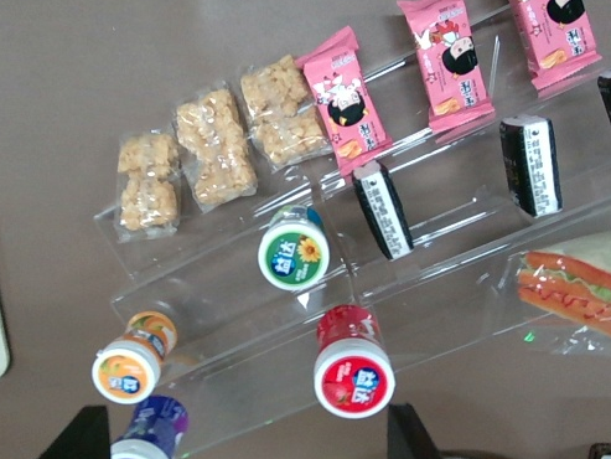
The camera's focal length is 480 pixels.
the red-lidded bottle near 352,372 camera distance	32.4 centimetres
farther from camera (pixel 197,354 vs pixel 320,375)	pixel 197,354
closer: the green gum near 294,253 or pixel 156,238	the green gum near 294,253
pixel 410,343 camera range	56.0 centimetres
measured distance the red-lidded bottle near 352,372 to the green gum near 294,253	10.0 centimetres
